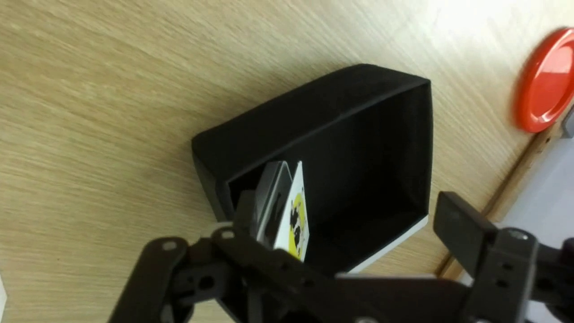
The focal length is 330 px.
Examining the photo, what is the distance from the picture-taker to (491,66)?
367mm

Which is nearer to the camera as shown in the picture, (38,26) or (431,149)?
(38,26)

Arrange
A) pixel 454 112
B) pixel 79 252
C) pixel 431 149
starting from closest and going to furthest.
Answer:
pixel 79 252 → pixel 431 149 → pixel 454 112

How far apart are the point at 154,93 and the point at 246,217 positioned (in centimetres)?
12.3

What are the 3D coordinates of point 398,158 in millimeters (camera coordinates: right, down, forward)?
(102, -4, 300)

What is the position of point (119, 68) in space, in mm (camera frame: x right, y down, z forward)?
(-98, -56, 194)

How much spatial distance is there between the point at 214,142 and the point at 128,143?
0.06 m

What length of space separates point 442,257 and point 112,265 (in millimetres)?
452

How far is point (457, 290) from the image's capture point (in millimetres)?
91

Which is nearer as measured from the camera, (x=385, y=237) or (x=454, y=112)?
(x=385, y=237)

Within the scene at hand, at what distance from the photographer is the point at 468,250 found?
0.13m

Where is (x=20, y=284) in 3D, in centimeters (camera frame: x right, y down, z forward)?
(-17.5, 8.0, 21.7)

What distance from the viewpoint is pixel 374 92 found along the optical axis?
220 millimetres

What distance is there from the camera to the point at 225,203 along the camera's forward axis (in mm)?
194

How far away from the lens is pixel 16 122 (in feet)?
0.59

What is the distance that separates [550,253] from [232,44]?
200mm

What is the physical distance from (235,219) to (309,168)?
0.17m

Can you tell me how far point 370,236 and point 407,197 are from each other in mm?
53

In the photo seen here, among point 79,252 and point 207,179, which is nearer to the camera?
point 207,179

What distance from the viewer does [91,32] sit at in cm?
18.1

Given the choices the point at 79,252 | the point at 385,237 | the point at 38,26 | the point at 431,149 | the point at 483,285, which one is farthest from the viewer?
the point at 385,237

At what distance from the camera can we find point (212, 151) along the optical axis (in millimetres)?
207

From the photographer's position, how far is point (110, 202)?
0.22 metres
